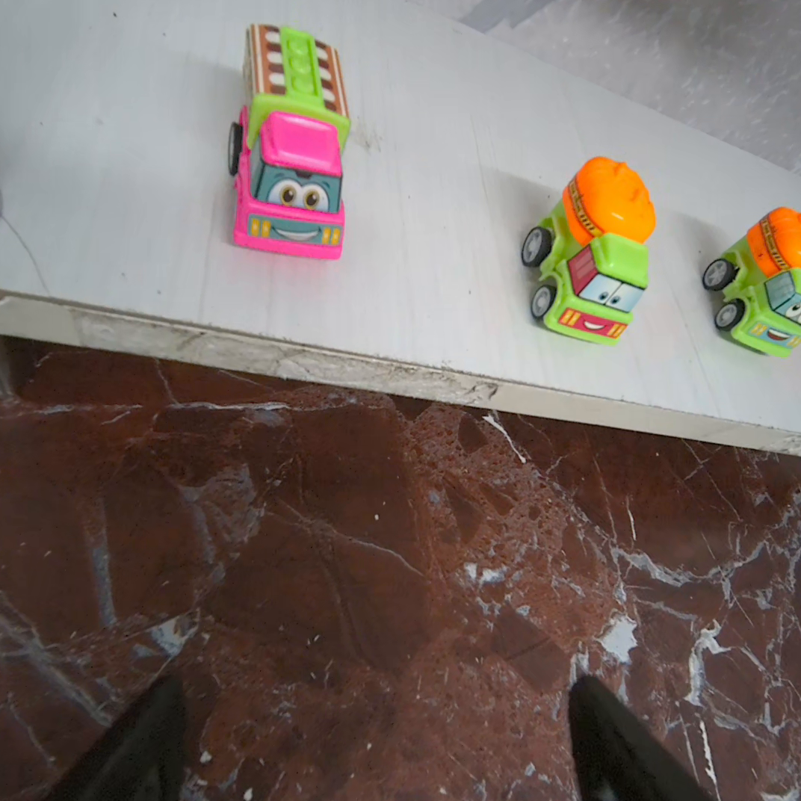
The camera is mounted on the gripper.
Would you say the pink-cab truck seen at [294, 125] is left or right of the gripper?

left

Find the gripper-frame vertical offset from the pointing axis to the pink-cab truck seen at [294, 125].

up by 9.3 cm

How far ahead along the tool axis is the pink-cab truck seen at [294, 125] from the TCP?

roughly 7.9 cm

